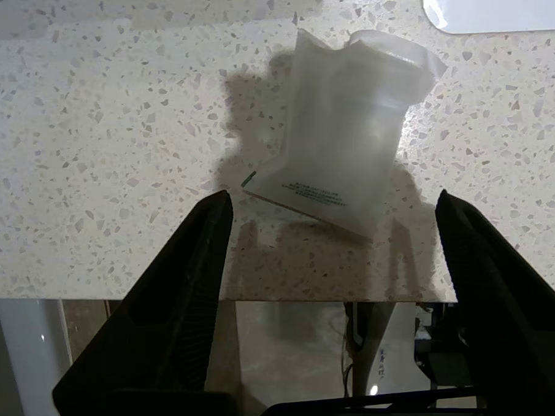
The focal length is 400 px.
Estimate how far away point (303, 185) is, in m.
0.174
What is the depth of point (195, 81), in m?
0.189
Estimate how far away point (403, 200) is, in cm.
19.6
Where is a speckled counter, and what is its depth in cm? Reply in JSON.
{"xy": [63, 153], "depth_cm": 20.4}
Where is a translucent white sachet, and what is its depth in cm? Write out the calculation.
Pixel: (345, 135)
Endpoints: (307, 216), (380, 31)
Size in pixels = √((380 − 307)² + (216 − 31)²) = 199 px
True size ≈ 8.3 cm
Distance from the camera = focal length × true size / size in pixels = 400 × 8.3 / 199 = 16.7 cm
